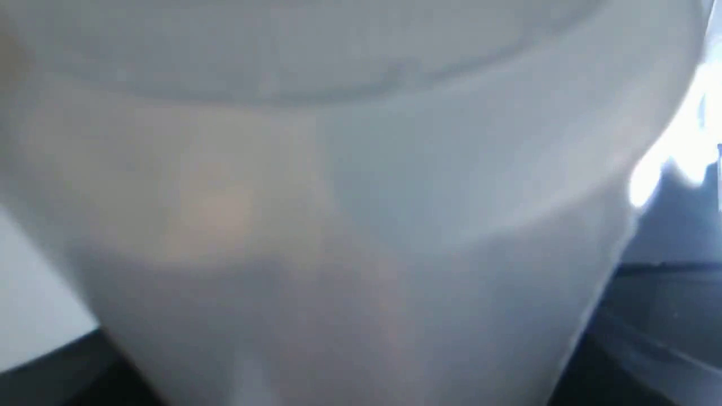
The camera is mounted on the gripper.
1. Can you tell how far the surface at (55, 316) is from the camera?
The surface at (55, 316) sits about 27.5 cm away.
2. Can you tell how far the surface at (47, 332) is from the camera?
The surface at (47, 332) sits about 27.0 cm away.
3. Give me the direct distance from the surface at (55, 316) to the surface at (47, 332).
About 0.9 cm apart.
